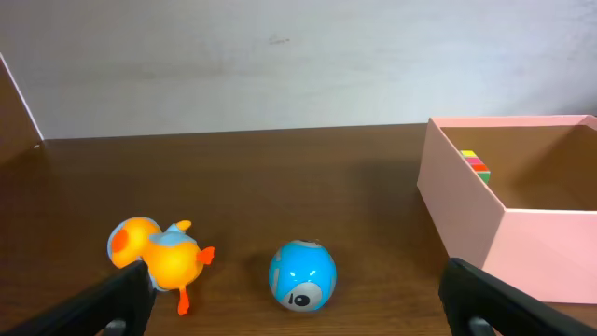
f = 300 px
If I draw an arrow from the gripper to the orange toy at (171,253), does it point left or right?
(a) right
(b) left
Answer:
b
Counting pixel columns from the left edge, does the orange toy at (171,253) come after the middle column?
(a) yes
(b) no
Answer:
b
